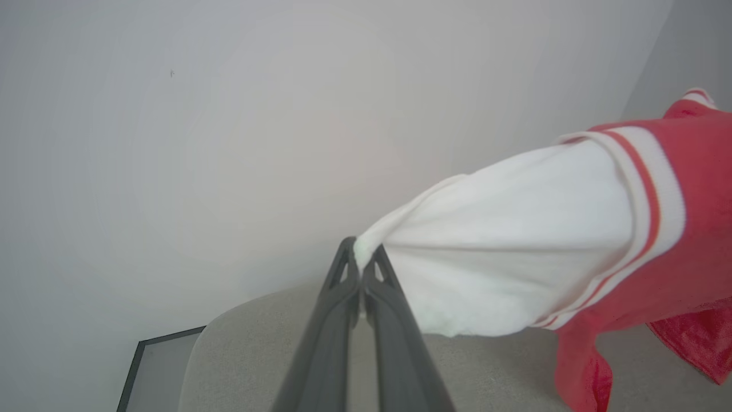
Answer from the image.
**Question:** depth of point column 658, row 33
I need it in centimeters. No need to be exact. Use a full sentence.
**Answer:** The depth of point column 658, row 33 is 43 cm.

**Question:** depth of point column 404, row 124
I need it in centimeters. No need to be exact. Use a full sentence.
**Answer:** The depth of point column 404, row 124 is 47 cm.

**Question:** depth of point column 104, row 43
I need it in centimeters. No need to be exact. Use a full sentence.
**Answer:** The depth of point column 104, row 43 is 32 cm.

